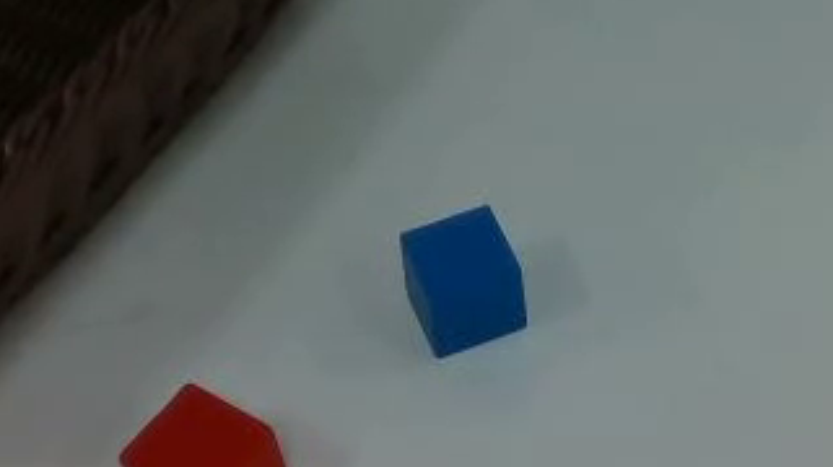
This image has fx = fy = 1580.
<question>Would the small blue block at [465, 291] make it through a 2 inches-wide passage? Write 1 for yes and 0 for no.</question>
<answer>1</answer>
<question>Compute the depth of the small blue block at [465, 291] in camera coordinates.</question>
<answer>18.0 inches from the camera.</answer>
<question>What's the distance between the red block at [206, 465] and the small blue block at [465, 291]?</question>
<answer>approx 3.4 inches</answer>
